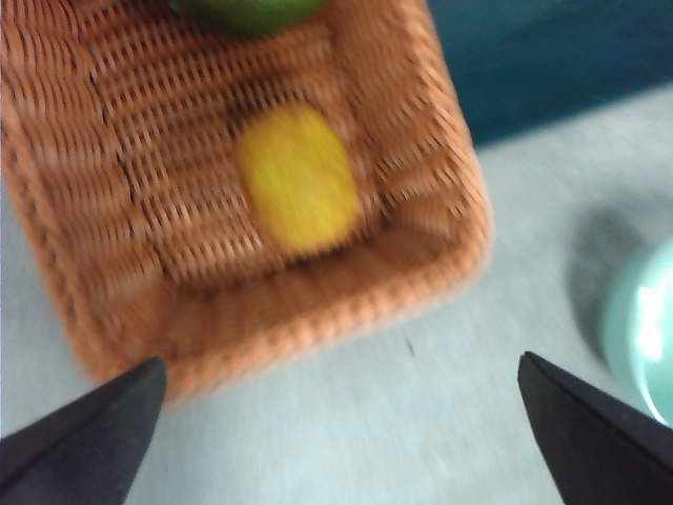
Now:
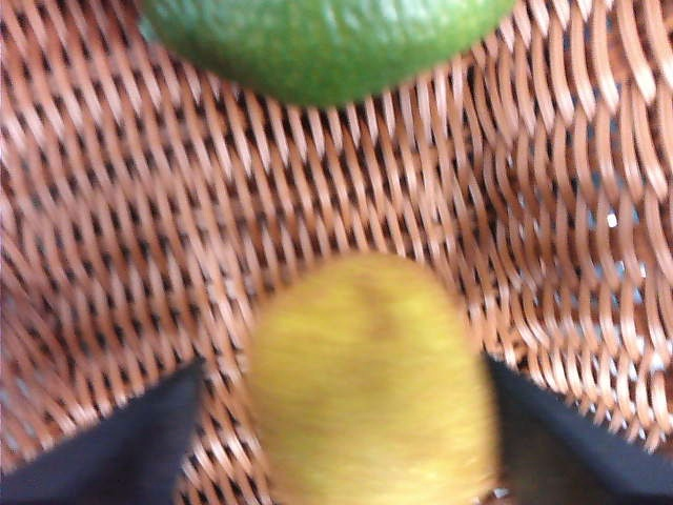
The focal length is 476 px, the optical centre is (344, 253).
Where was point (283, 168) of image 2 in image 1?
[240, 86]
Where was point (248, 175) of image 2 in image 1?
[222, 89]
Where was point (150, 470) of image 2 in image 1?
on the gripper
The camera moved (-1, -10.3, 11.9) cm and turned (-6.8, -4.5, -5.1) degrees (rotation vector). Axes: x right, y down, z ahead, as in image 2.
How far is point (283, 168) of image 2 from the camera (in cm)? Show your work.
Match in image 1: (240, 86)
Lens distortion: small
With the camera's turn undone = (240, 86) rotated by (6.8, 4.5, 5.1) degrees = (293, 15)
Parallax in y = 15 - 168 = -153 px
Pixels from centre = 15 - 253 = -238 px
Depth = (focal length × move down - pixels from centre × move ahead) / parallax = (476 × (-10.3) - (-238) × 11.9) / (-153) = (-4902.8 - (-2832.2)) / (-153) = -2070.6 / (-153) = 13.5 cm
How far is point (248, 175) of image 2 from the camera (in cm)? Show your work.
Match in image 1: (222, 89)
Lens distortion: small
With the camera's turn undone = (222, 89) rotated by (6.8, 4.5, 5.1) degrees = (274, 17)
Parallax in y = 17 - 175 = -158 px
Pixels from centre = 17 - 253 = -236 px
Depth = (focal length × move down - pixels from centre × move ahead) / parallax = (476 × (-10.3) - (-236) × 11.9) / (-158) = (-4902.8 - (-2808.4)) / (-158) = -2094.4 / (-158) = 13.3 cm
